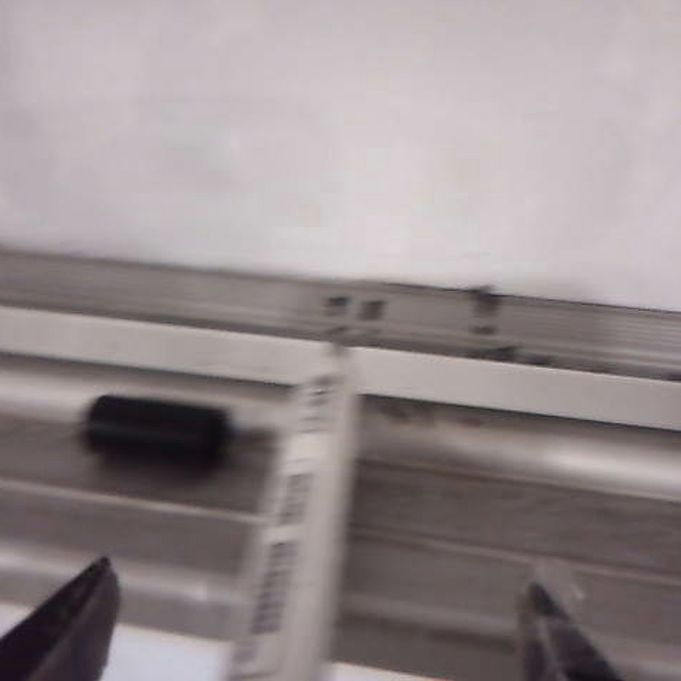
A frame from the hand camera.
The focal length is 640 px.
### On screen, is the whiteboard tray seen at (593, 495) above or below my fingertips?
Above.

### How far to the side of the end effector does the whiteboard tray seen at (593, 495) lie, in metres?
Right by 0.060 m.

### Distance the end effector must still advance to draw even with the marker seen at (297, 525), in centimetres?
0.7 cm.

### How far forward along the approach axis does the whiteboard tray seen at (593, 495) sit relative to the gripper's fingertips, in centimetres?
3.8 cm.

